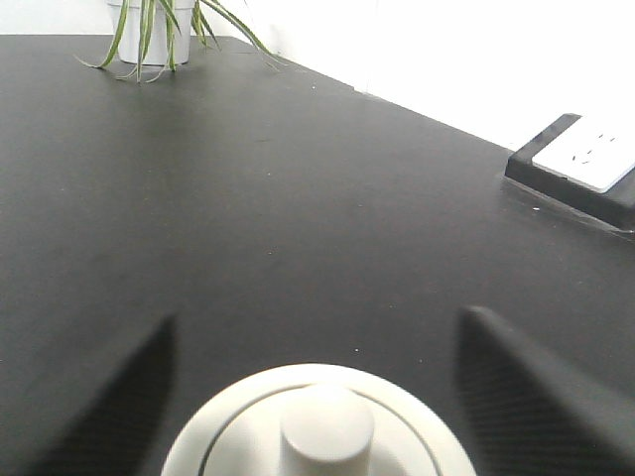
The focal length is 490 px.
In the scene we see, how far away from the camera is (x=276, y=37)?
1.234 m

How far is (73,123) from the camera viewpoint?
636 mm

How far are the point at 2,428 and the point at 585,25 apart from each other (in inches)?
25.48

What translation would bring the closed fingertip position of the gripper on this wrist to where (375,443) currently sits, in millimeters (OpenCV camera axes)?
(15, 29, 12)

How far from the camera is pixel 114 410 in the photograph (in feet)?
0.312

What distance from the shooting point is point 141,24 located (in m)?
0.853

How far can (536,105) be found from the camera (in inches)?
24.92

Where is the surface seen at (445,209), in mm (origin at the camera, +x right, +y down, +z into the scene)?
(127, -12, 490)

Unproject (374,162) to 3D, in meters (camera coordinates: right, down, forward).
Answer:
(0.068, -0.072, 0.595)

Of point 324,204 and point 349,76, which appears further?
point 349,76

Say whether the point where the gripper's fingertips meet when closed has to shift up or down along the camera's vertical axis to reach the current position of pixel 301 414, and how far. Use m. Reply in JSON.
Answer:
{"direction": "down", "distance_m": 0.018}

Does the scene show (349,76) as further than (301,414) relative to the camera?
Yes

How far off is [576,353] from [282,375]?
0.238 meters

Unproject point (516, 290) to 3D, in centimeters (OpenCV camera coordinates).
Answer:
(14.8, 5.2, 37.2)

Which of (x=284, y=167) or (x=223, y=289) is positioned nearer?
(x=223, y=289)

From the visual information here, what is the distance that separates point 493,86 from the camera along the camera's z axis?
685 millimetres

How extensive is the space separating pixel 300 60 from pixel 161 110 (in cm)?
51.7

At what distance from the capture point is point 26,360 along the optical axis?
0.274 metres

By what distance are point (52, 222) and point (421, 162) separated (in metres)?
0.406

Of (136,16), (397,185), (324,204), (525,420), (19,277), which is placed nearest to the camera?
(525,420)

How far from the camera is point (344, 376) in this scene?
15.5 centimetres

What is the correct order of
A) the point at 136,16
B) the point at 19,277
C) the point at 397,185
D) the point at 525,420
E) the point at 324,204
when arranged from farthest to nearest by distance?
the point at 136,16
the point at 397,185
the point at 324,204
the point at 19,277
the point at 525,420

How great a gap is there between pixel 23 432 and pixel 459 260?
0.372 m

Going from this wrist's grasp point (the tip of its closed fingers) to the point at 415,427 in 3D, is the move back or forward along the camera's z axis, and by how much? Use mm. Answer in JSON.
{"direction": "forward", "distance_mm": 22}

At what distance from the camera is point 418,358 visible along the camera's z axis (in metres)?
0.298

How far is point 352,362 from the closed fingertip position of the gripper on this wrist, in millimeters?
178

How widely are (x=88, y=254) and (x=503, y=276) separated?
0.318m
